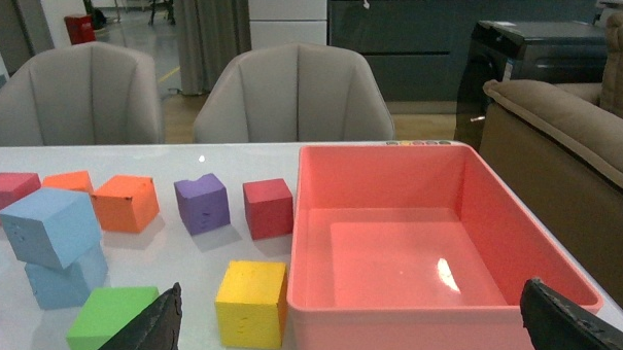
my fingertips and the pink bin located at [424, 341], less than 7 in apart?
No.

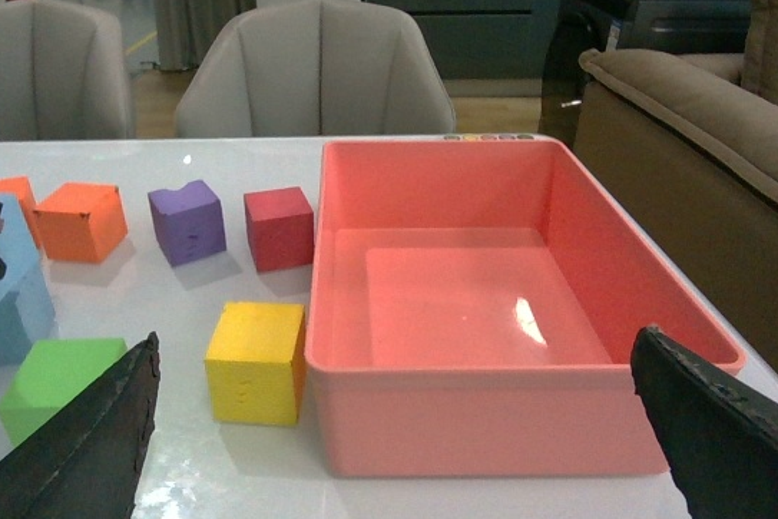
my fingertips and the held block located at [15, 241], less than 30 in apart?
Yes.

